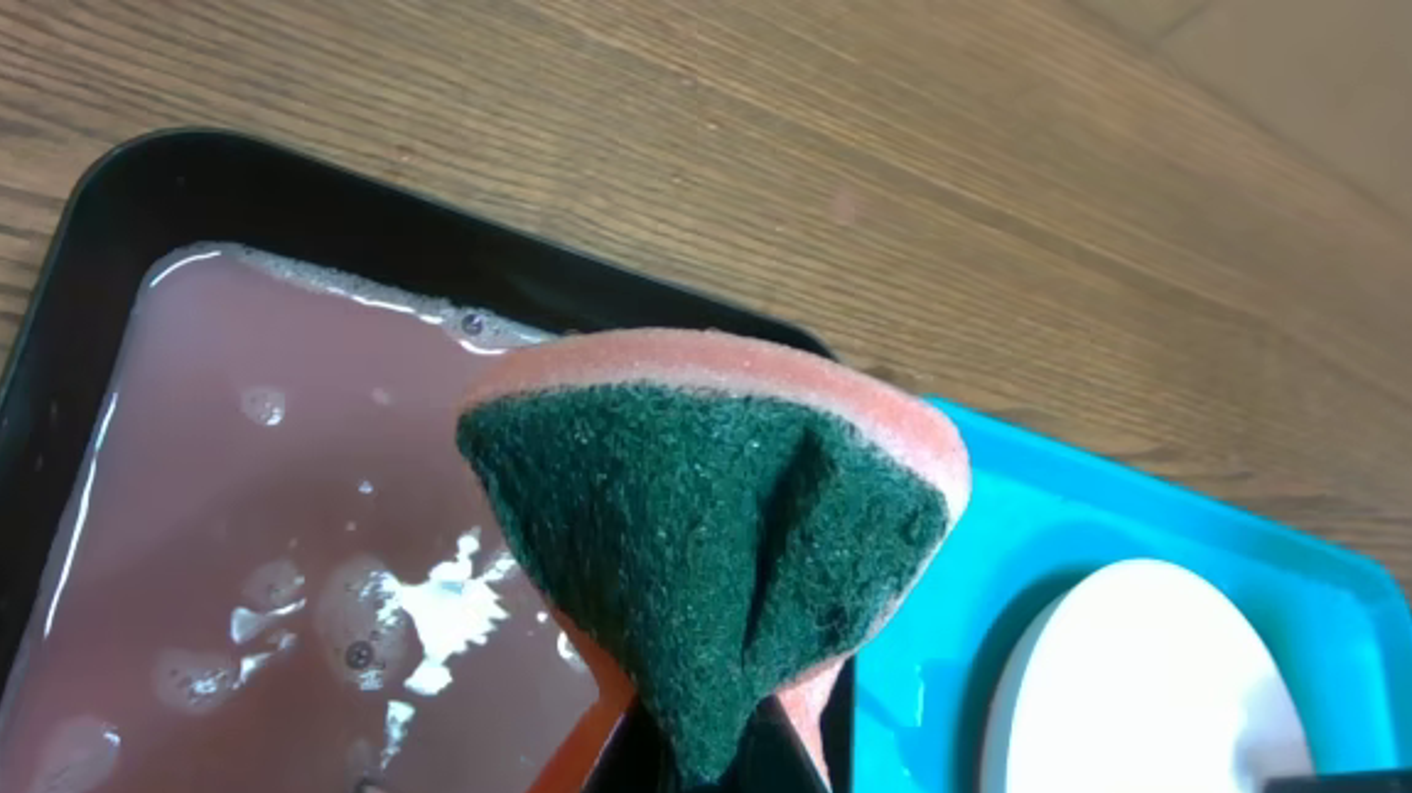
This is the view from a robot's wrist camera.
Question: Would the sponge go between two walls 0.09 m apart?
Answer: Yes

